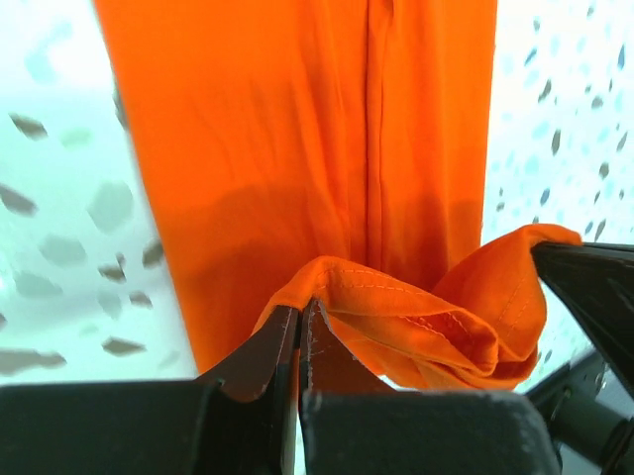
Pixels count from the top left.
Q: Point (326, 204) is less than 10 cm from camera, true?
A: No.
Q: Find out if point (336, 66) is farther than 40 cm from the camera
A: No.
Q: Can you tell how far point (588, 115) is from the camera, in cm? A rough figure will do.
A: 33 cm.
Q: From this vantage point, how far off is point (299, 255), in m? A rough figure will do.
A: 0.21 m.
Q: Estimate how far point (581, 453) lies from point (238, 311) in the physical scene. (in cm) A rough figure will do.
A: 42 cm.
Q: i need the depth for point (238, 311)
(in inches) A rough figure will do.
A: 8 in.
